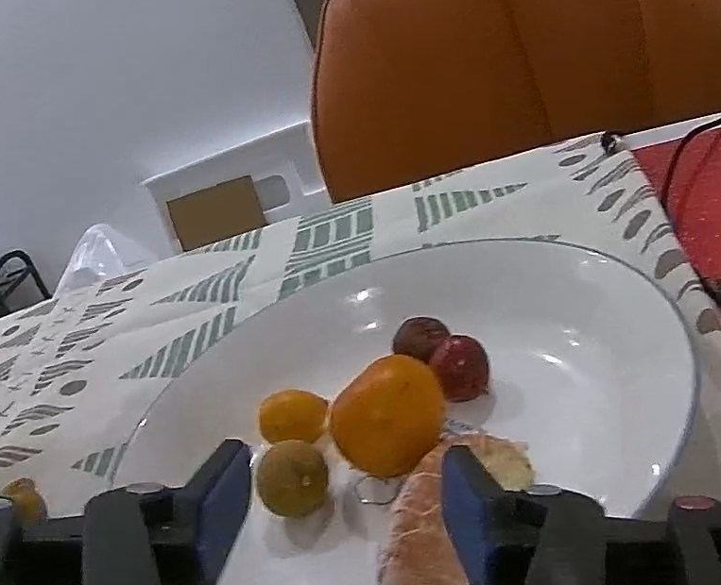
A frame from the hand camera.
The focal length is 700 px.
Is the peeled citrus segment seen at <421, 548> nearer the camera than the white plate seen at <606, 309> is? Yes or no?
Yes.
which of the brownish-yellow round fruit seen at <291, 476> and the spot at <194, 264> does the camera see from farther away
The spot at <194, 264>.
Let me know the depth of the spot at <459, 582>.
Approximately 7.0 in.
Check whether the distance from the camera to the spot at <496, 309> is below 20 in. Yes or no?
Yes.
